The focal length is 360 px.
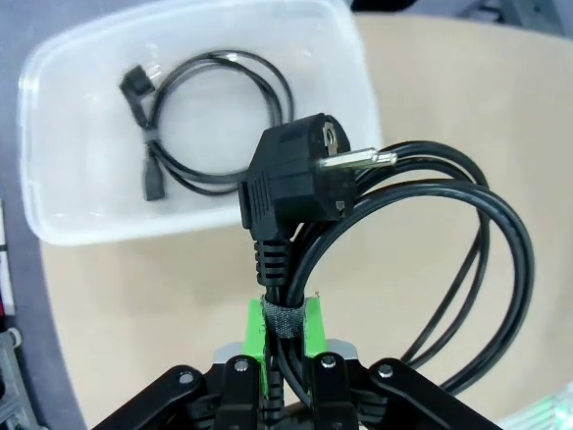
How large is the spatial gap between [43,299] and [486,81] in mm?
1625

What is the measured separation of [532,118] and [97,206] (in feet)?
1.99

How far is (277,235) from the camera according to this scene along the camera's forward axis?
5.08 inches

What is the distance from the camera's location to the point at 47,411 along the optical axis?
1196mm

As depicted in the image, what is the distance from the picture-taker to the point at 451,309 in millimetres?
409

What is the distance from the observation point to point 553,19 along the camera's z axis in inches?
37.98

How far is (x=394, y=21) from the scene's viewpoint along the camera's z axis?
419mm

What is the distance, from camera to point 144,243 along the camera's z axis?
39.2 cm

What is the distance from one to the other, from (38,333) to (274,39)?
1.53 metres

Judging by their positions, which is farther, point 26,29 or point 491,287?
point 26,29

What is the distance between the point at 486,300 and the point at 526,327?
0.318ft

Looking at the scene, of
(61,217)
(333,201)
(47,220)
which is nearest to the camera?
(333,201)

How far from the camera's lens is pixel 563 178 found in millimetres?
430

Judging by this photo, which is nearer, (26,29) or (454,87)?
(454,87)

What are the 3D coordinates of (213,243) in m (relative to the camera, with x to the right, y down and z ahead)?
(-0.083, 0.033, 0.397)

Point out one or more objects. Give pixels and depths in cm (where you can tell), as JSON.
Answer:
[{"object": "power cable", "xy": [287, 192]}, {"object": "stored coil", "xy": [210, 119], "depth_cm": 38.9}]

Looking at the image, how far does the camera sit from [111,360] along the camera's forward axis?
0.38 meters

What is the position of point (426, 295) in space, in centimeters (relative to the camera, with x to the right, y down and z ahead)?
(17.3, 9.9, 41.0)
